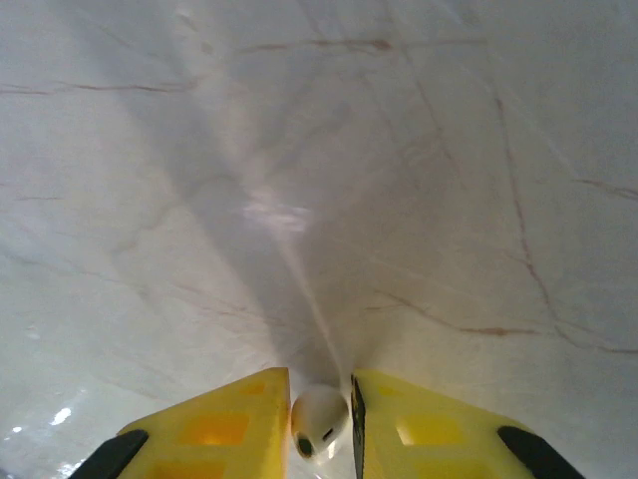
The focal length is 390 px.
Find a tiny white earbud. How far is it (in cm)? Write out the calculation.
Location: (319, 420)
Edge pixels: (294, 438), (341, 394)
Span in the image = √((341 − 294)² + (438 − 394)²) = 64 px
True span ≈ 1.5 cm
Distance = focal length × true span / span in the image = 390 × 1.5 / 64 = 9.1 cm
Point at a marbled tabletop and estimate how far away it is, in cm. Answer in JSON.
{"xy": [399, 150], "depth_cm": 6.4}
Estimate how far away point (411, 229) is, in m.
0.07
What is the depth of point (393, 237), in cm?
7.2
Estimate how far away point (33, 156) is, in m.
0.10
